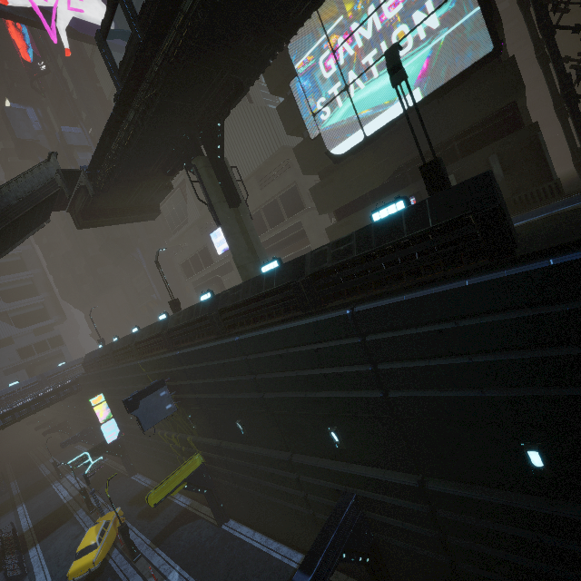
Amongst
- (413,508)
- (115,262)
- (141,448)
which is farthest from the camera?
(115,262)

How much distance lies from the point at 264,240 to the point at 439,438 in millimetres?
25116

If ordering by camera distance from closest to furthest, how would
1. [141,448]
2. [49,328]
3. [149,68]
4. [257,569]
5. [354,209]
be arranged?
[149,68] < [257,569] < [354,209] < [141,448] < [49,328]

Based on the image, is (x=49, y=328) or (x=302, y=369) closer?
(x=302, y=369)

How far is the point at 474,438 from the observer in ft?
25.8

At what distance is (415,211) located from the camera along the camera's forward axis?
7820 mm

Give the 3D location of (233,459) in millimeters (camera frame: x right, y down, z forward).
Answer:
(-3275, 9771, 16766)

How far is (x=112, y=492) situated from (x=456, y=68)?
43577mm

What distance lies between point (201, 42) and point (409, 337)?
43.2 feet

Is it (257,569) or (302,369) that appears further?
(257,569)

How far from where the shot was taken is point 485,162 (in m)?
14.2

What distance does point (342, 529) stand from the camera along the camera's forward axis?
10203mm

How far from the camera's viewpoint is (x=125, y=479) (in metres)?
31.2

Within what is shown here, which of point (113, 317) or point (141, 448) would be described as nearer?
point (141, 448)

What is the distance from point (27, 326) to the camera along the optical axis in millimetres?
63938

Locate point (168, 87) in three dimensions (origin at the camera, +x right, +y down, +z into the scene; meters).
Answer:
(-5.34, -8.87, 12.70)

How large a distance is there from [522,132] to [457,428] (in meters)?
13.4

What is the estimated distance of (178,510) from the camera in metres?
22.6

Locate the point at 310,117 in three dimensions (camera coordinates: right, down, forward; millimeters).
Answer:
(1322, -11190, 18797)

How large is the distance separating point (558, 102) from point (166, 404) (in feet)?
91.1

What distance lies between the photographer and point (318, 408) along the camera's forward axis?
36.0ft

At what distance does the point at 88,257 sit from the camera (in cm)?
5512

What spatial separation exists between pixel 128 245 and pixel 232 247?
130ft
